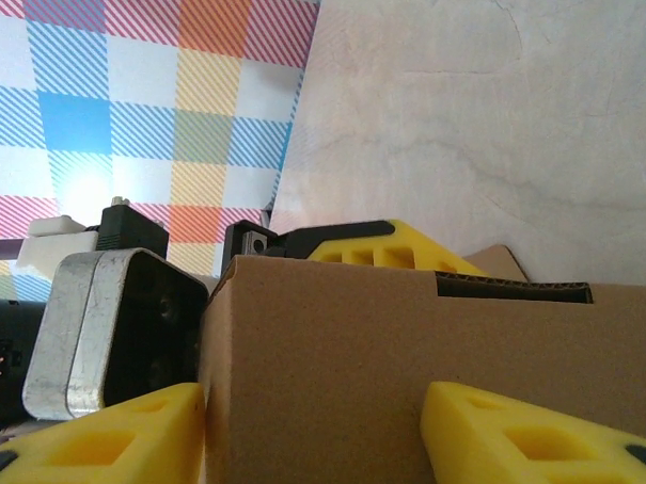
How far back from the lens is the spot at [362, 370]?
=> 9.0 centimeters
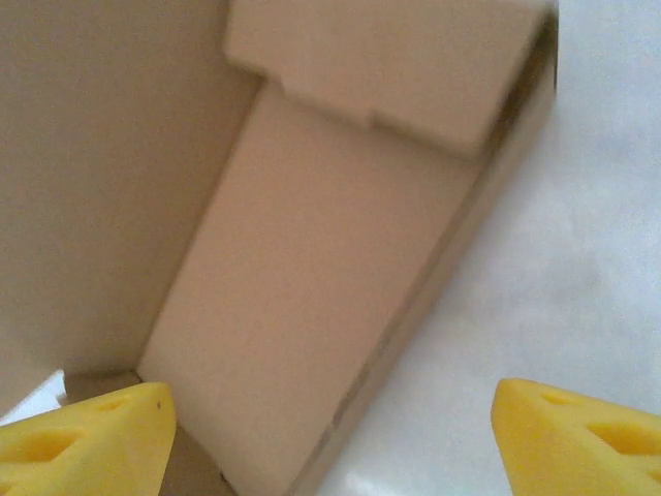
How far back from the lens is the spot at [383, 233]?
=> 20.8 centimeters
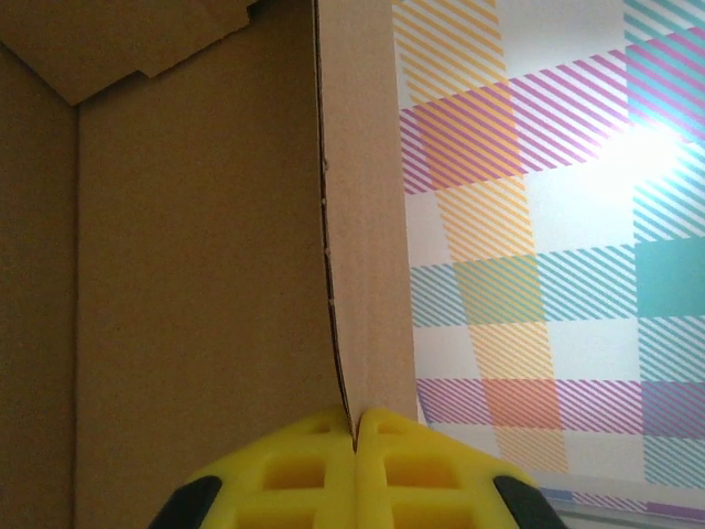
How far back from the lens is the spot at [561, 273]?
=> 44.8 centimeters
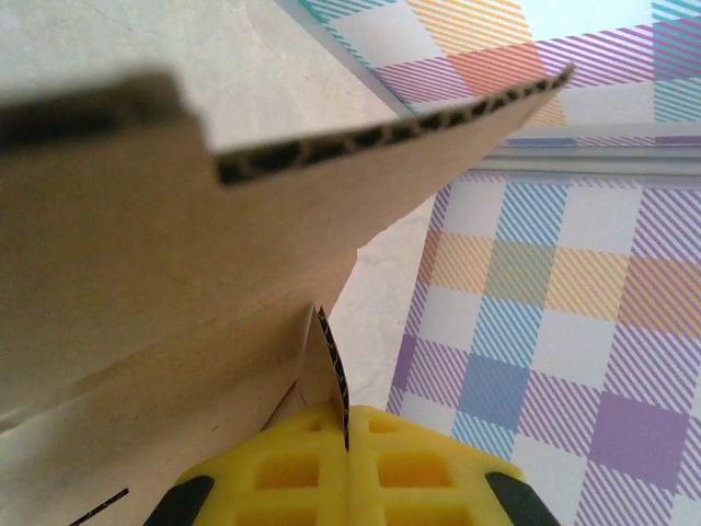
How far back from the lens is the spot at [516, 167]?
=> 62.8 centimeters
